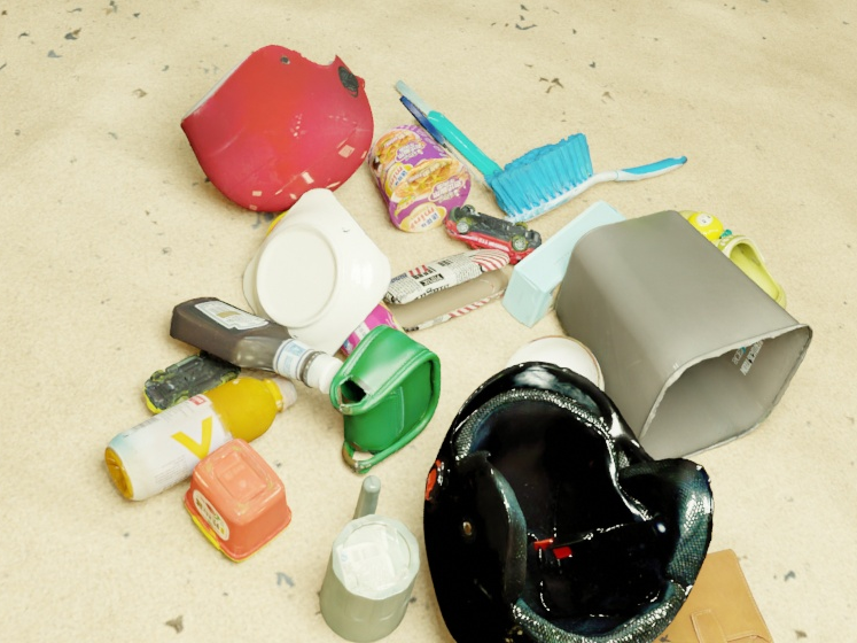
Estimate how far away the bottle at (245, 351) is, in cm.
108.2
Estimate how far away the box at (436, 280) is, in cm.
121.3
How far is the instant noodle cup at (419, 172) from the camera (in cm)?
129.4
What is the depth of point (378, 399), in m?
1.03
